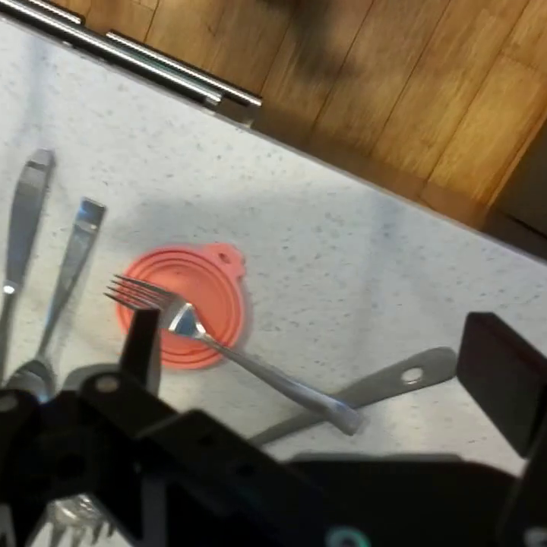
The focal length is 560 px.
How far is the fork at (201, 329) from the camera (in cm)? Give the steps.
True size ≈ 20.2 cm
Edge pixels: (114, 279), (361, 421)
Apparent size = sqrt((361 - 114)^2 + (421 - 279)^2) = 285 px
Distance = focal length * true size / apparent size = 560 * 20.2 / 285 = 39.7 cm
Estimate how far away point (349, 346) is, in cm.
38.9
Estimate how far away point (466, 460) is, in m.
0.399
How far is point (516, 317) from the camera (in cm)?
36.7
